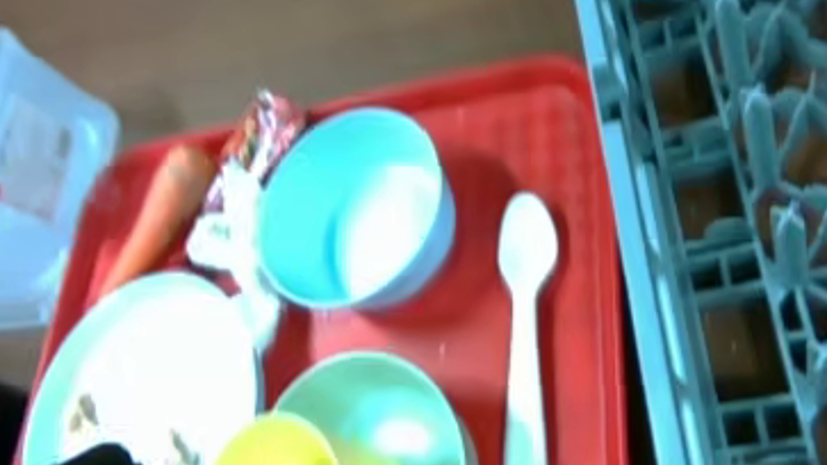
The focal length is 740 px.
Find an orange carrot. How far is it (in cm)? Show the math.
Position in the image: (185, 174)
Edge pixels: (133, 276), (198, 148)
Size in pixels = sqrt((198 - 133)^2 + (276 - 148)^2) = 144 px
Physical size ≈ 9.8 cm
Distance from the camera = focal length * physical size / size in pixels = 740 * 9.8 / 144 = 50.4 cm
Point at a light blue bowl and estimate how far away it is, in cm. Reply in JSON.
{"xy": [356, 208], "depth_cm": 46.3}
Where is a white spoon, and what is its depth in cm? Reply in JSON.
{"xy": [529, 233], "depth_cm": 39.8}
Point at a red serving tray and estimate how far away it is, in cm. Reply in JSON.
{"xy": [509, 119], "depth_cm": 44.5}
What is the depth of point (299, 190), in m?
0.444
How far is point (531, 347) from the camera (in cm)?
37.4
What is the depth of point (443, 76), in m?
0.462
